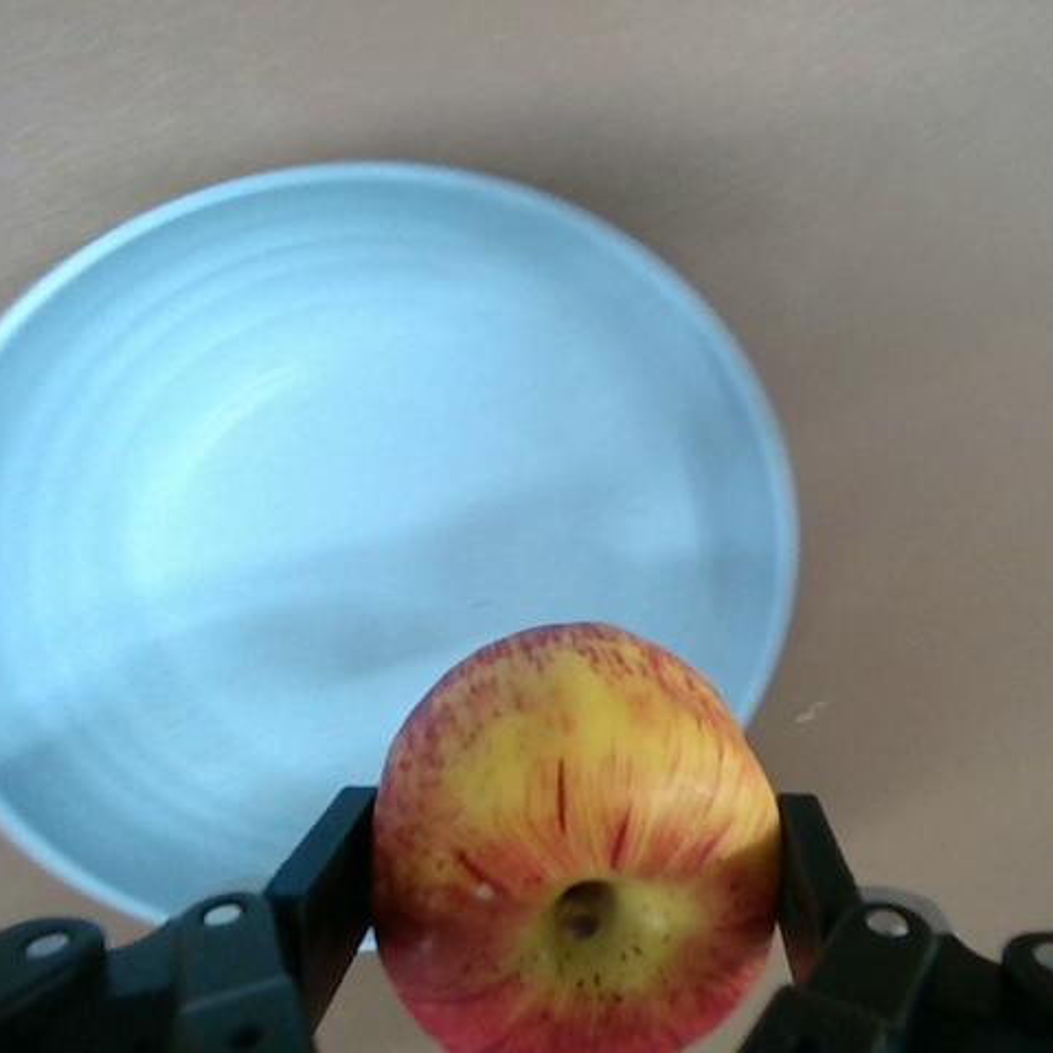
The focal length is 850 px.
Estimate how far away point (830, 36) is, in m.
0.21
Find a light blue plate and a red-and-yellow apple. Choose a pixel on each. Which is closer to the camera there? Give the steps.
Light blue plate: pixel (253, 505), depth ≈ 20.5 cm
Red-and-yellow apple: pixel (578, 845), depth ≈ 12.2 cm
Comparison: 12.2 < 20.5
Closer to the camera: red-and-yellow apple
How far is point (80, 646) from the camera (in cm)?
19.9
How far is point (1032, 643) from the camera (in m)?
0.31
